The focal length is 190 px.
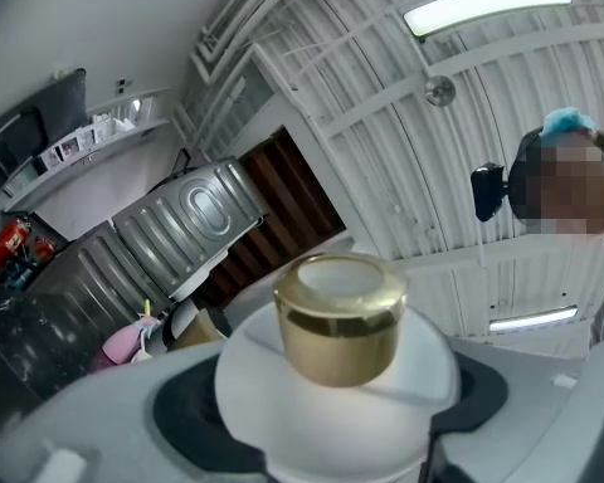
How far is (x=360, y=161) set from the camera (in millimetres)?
1724

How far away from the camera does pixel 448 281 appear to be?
1.926m

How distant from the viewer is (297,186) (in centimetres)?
204.3

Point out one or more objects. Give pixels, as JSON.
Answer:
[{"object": "shiny gold cap", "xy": [339, 317]}]

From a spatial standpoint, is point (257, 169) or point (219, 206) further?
point (257, 169)

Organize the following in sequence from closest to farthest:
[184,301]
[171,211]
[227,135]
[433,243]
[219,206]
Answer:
[171,211] → [219,206] → [184,301] → [433,243] → [227,135]

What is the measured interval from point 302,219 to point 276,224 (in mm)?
314

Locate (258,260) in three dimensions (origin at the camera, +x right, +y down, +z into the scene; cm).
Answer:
(-56.5, 25.1, 247.9)

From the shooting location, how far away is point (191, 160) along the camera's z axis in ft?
8.681

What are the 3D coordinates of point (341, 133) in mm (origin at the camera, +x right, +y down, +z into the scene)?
(351, -1040, 1657)

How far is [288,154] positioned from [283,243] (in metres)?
1.000

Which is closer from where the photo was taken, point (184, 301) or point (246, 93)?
point (184, 301)

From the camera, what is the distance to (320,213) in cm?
210.7

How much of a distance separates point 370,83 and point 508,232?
1.956 meters

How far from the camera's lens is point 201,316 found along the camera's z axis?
1.108 metres

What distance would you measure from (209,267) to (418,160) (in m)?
1.854

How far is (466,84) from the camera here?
85.0cm

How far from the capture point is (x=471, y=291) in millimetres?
1810
